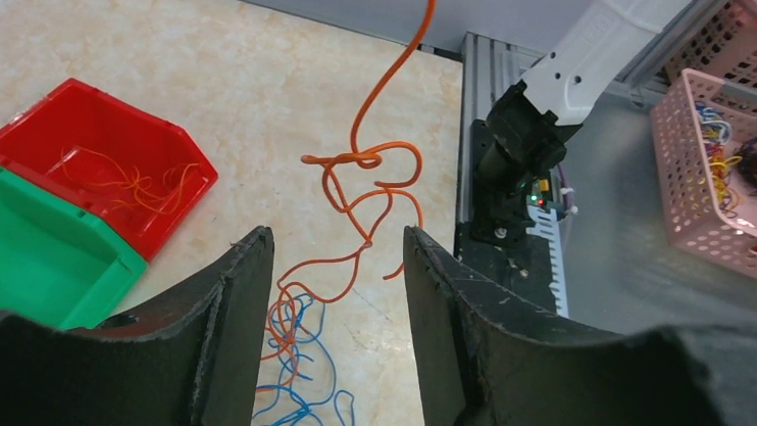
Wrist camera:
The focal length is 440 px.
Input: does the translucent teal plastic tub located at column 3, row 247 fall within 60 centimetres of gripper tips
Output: yes
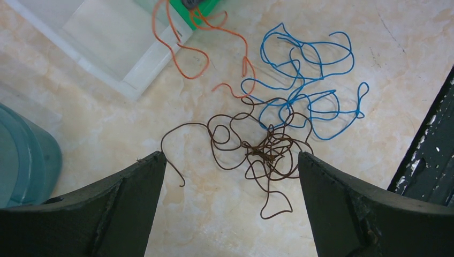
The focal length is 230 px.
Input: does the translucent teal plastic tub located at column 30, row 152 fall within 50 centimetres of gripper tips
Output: yes
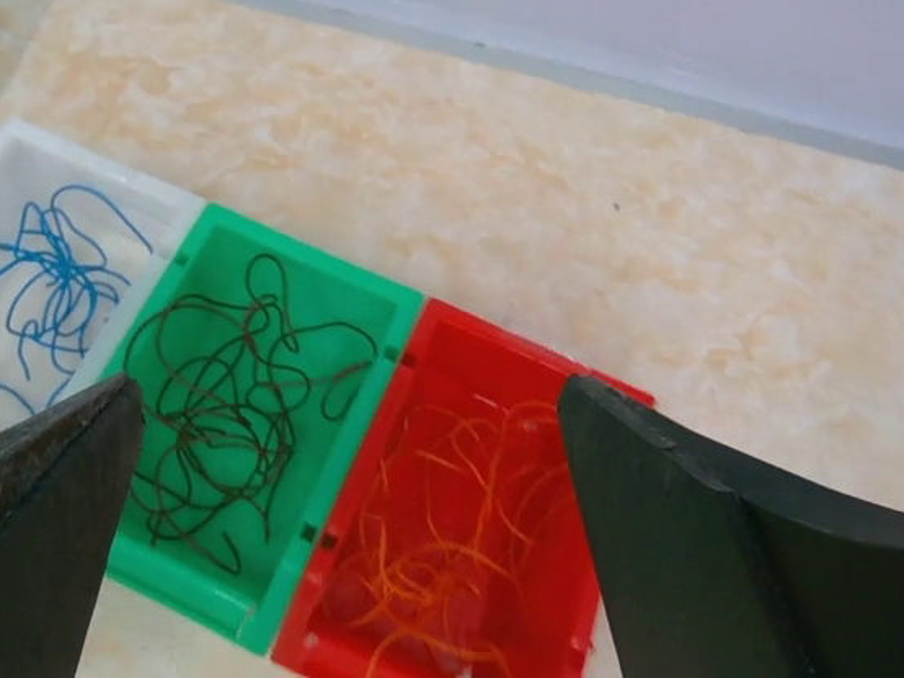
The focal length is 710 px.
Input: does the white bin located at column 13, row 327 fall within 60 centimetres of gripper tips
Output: yes
